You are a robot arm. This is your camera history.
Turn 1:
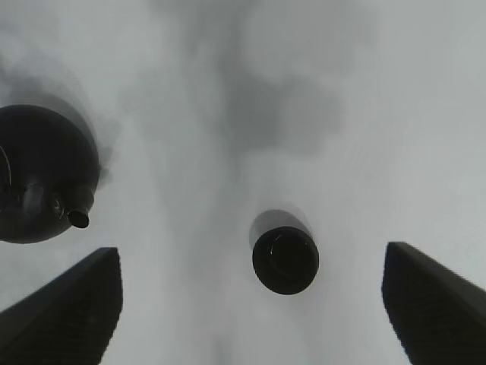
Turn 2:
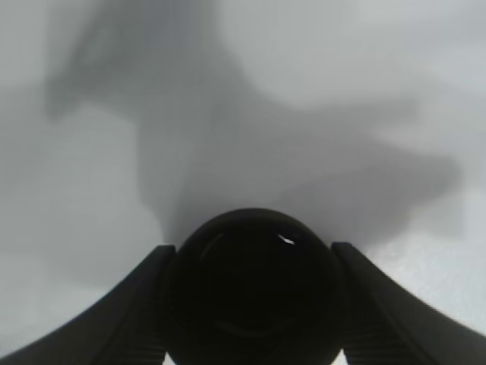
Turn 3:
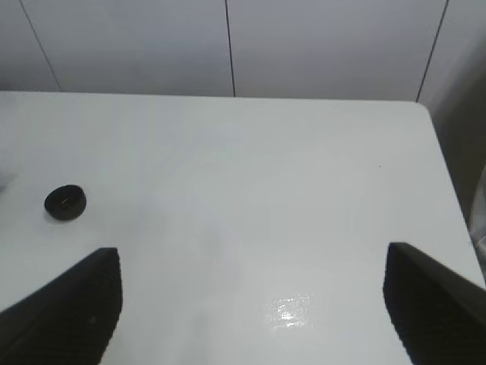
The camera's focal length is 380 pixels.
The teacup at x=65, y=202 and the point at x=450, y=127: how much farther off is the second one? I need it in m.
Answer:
0.319
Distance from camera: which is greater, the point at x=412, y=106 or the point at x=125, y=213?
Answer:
point at x=412, y=106
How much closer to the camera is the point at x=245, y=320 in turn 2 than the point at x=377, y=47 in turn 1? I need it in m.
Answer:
0.177
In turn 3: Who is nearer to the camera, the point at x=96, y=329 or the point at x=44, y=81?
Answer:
point at x=96, y=329
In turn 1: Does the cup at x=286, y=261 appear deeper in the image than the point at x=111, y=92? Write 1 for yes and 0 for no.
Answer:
0
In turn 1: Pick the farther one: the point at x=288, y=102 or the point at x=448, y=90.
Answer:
point at x=288, y=102
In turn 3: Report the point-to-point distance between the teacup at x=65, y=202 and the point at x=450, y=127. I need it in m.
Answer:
0.787
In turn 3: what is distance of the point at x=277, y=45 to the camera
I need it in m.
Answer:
0.742
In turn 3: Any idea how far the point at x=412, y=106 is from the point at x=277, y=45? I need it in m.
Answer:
0.278
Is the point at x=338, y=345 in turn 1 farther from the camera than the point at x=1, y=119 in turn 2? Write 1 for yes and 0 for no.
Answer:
1
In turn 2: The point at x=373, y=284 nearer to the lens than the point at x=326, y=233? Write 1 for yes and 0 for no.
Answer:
1
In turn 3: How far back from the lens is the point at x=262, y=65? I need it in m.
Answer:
0.773
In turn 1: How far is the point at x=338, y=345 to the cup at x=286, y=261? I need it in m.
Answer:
0.087
